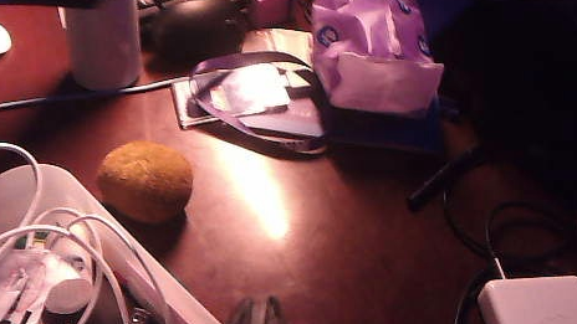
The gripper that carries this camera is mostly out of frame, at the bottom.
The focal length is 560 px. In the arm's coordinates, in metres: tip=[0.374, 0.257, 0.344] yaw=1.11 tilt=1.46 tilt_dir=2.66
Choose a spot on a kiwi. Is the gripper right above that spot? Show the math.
Kiwi: pixel (144, 181)
Going straight down, the gripper lands: below the image
Gap right in the image ~ -0.085 m
Gap up in the image ~ 0.231 m
Image right, in the arm's axes = (cos(yaw), sin(yaw)) = (cos(1.11), sin(1.11)) = (0.445, 0.896)
Image up, in the arm's axes = (-sin(yaw), cos(yaw)) = (-0.896, 0.445)
Move = gap right * image right + gap up * image up = -0.085 * (0.445, 0.896) + 0.231 * (-0.896, 0.445) = (-0.245, 0.027) m
Target = tip + move = (0.374, 0.257) + (-0.245, 0.027) = (0.129, 0.284) m
Length of the move = sqrt((-0.245)**2 + 0.027**2) = 0.246 m
Lined up (within 0.02 m)? 0.246 >= 0.02, so no
